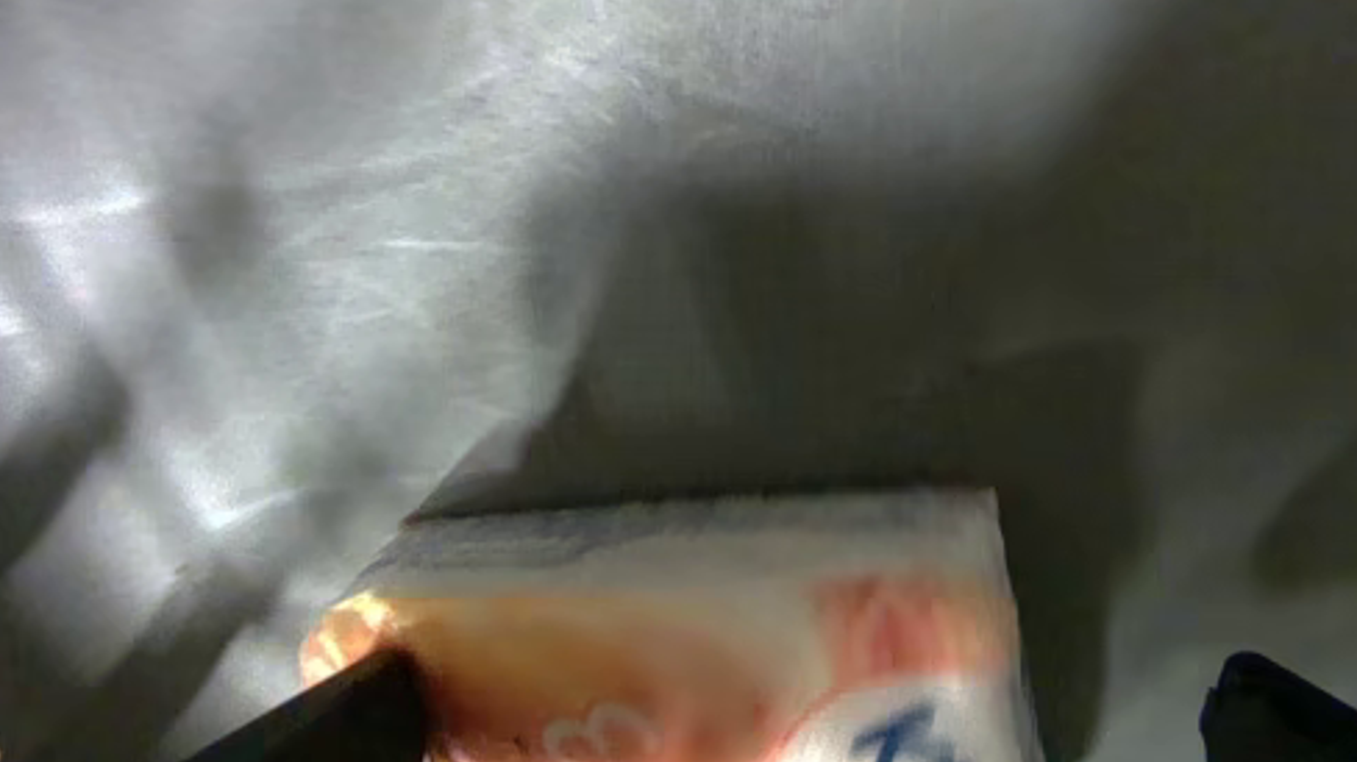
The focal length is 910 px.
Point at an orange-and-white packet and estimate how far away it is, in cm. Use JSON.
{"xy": [721, 668], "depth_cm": 8.5}
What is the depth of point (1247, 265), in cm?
9.0
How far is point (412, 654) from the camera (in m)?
0.091
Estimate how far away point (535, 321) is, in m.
0.098
